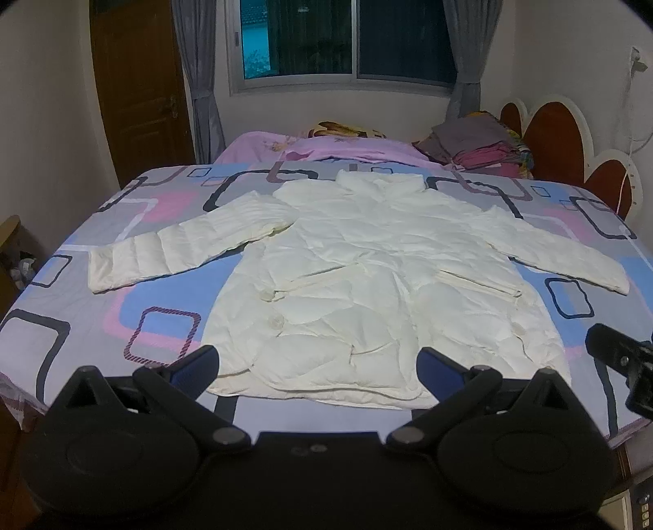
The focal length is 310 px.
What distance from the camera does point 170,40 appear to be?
1.468 m

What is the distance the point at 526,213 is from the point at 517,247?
0.797 ft

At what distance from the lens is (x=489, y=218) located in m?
0.590

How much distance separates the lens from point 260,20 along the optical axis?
1525mm

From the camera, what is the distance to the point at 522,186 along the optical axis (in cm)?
81.9

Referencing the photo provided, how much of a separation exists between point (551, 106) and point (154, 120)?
2.723 m

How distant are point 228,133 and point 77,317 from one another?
1975 millimetres

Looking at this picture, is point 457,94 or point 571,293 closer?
point 571,293

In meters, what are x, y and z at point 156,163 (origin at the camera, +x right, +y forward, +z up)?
(-1.329, 2.086, 0.919)

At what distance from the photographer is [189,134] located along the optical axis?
1955mm

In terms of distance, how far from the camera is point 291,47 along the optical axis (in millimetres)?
1673

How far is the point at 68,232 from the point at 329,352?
96.79 inches

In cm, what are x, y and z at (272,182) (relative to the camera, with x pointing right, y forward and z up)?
(-13.2, 78.9, 25.4)

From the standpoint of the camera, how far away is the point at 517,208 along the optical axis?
70.0 centimetres

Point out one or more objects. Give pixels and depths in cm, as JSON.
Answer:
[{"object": "bed", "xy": [73, 253], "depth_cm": 54.1}, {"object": "white padded jacket", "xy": [367, 268], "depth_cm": 46.3}, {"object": "pink quilt", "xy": [326, 148], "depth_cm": 104.2}]

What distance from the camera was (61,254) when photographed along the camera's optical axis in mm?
538

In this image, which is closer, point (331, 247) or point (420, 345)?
point (420, 345)

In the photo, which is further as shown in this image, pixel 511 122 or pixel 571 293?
pixel 511 122
